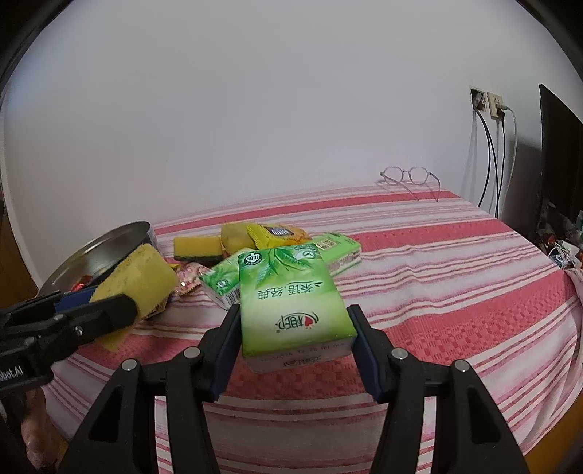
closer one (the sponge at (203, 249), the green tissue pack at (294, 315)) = the green tissue pack
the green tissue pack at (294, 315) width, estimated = 2 inches
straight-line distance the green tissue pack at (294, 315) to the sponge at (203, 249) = 8 inches
